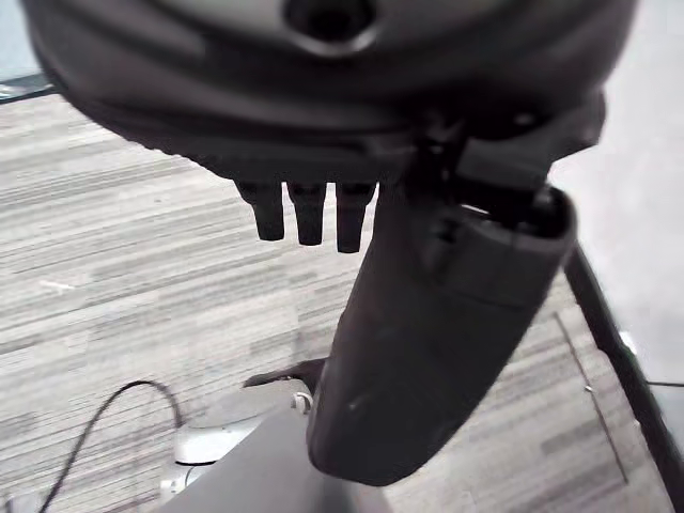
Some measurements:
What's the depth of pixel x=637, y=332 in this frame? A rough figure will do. 59 cm
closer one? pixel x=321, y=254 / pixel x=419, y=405 Pixel x=419, y=405
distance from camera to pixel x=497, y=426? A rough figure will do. 56 cm
